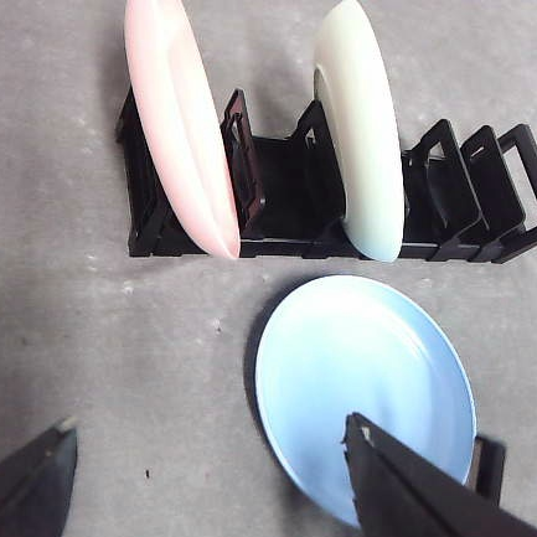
### Operator question: how far should I jog the arm left/right and up/down to center on the pink plate at x=171, y=89?
A: left: 2 cm; down: 7 cm
B: right: 2 cm; down: 7 cm
C: right: 2 cm; up: 7 cm
D: left: 2 cm; up: 7 cm
D: left: 2 cm; up: 7 cm

### I'm aiming for the blue plate at x=347, y=346: left or right from here?
A: right
B: left
A: right

### How far past the fingertips, in the pointing direction, is the blue plate at x=347, y=346?
A: 18 cm
B: 10 cm
C: 32 cm
D: 58 cm
C: 32 cm

### How far does the TCP still need to travel forward to reach the level of the pink plate at x=171, y=89?
A: 84 cm
B: 23 cm
C: 44 cm
D: 12 cm
B: 23 cm

